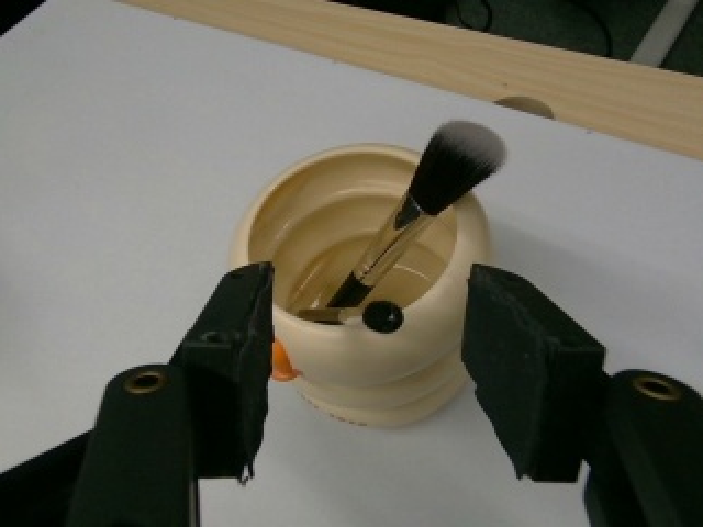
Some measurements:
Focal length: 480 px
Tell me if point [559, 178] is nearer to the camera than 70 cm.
yep
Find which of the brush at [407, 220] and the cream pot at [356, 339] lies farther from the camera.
the brush
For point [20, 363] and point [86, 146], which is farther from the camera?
point [86, 146]
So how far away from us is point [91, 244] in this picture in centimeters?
33.1 cm
